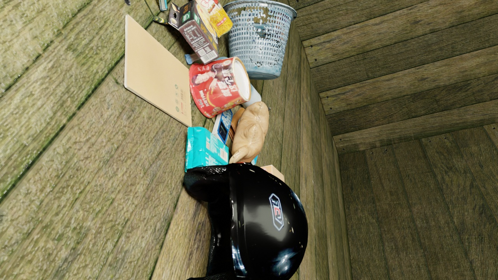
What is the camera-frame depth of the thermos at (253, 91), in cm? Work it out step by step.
Opposite edges: (224, 56), (251, 104)
True size parallel to the image plane: about 15.8 cm
Size in the image = sqrt((251 - 224)^2 + (104 - 56)^2) = 55 px
Focal length: about 360 px
Depth = focal length * true size / size in the image = 360 * 15.8 / 55 = 103.4 cm
